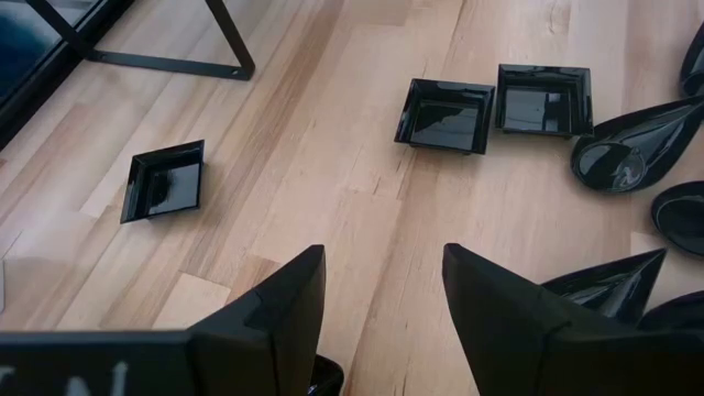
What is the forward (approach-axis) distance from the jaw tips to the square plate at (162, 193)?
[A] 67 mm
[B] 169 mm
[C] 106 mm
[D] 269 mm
[B]
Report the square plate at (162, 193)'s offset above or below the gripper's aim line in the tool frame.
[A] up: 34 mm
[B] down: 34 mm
[B]
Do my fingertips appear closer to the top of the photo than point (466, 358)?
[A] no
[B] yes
[B]
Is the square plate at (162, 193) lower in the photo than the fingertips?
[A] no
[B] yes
[A]
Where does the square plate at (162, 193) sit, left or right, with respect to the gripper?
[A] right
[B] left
[B]
